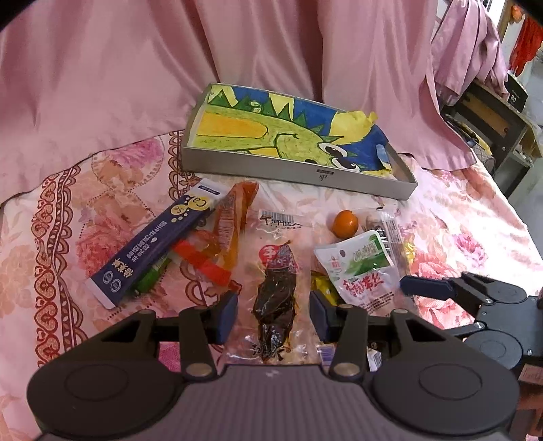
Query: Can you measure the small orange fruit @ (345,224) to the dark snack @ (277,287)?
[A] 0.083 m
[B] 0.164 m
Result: [B] 0.164 m
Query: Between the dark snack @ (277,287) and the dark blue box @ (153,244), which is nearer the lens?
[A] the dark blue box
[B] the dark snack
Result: [B] the dark snack
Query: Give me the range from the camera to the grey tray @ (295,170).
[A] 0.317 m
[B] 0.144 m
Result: [A] 0.317 m
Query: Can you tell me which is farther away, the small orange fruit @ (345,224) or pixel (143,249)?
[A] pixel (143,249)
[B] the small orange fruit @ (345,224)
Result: [B] the small orange fruit @ (345,224)
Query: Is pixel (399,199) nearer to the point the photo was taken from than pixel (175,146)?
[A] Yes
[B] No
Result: [B] No
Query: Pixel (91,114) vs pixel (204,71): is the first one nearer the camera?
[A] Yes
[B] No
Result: [A] Yes
